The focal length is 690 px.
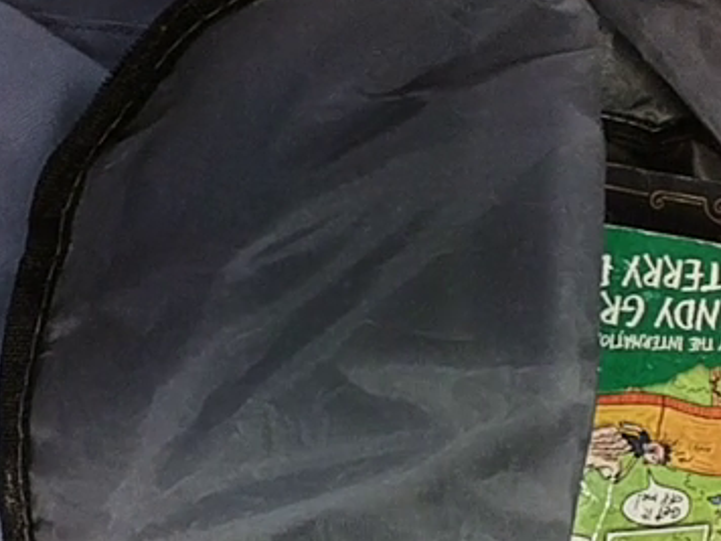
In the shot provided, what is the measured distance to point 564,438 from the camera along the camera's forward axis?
177mm

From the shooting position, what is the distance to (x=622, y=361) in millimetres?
208

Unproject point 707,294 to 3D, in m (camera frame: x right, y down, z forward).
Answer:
(0.113, 0.008, 0.205)

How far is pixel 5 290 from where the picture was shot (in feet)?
0.521

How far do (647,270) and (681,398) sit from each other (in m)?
0.044

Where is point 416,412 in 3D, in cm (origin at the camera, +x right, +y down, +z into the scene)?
(1.4, 3.6, 17.2)

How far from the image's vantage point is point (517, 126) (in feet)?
0.519

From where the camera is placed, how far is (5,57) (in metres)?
0.161

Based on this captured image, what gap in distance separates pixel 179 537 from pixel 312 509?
3.7 cm

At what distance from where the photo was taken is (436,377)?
17.1cm

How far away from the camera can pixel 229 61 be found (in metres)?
0.142

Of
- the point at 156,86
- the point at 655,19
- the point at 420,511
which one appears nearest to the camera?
the point at 156,86

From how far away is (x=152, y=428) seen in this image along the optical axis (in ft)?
0.522

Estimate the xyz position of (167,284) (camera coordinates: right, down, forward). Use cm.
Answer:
(-4.3, 0.3, 15.1)

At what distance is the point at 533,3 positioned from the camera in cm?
15.1

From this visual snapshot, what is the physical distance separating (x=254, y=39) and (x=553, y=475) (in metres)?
0.135

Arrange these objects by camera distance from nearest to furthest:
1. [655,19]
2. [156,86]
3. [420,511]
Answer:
[156,86] < [420,511] < [655,19]

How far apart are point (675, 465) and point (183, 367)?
16.1 cm

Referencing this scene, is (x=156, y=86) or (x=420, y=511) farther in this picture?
(x=420, y=511)

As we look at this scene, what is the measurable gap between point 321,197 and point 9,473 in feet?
0.353

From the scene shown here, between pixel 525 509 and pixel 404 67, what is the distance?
0.394ft

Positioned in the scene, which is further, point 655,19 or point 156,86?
point 655,19
